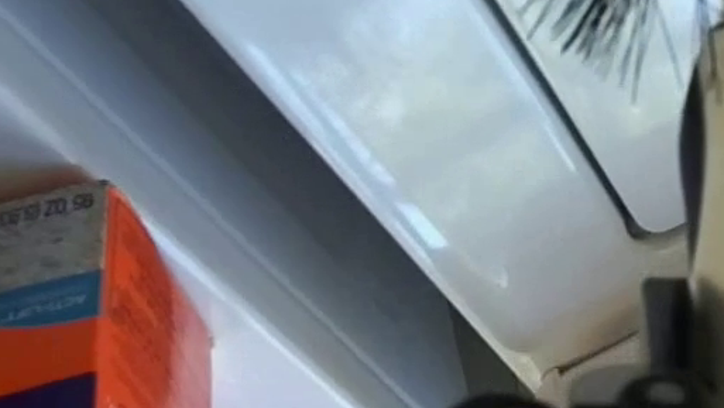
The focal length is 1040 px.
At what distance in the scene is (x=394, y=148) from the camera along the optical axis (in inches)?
15.80

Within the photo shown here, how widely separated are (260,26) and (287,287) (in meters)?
0.164

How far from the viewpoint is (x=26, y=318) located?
1.154ft

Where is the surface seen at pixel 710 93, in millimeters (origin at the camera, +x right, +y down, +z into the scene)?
(56, -18, 161)

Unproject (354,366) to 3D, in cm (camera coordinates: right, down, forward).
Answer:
(-0.3, 8.1, 52.2)

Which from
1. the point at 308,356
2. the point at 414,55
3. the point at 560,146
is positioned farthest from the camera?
the point at 308,356

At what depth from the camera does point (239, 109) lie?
52.7cm

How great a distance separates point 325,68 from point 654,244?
0.568 ft

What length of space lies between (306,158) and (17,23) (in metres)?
0.205

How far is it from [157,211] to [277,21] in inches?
4.06

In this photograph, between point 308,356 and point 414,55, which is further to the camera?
point 308,356

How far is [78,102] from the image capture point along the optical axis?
16.19 inches

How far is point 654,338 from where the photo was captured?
14.4 centimetres

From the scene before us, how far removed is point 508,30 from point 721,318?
240mm

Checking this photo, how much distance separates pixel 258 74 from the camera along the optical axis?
1.231ft

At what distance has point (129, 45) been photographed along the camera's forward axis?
1.498ft

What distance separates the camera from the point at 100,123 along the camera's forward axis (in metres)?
0.418

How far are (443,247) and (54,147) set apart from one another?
151 millimetres

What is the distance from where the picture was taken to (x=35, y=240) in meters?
0.376

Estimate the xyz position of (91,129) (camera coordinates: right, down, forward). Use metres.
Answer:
(-0.097, -0.027, 0.410)

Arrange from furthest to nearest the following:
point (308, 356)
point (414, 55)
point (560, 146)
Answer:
point (308, 356), point (560, 146), point (414, 55)
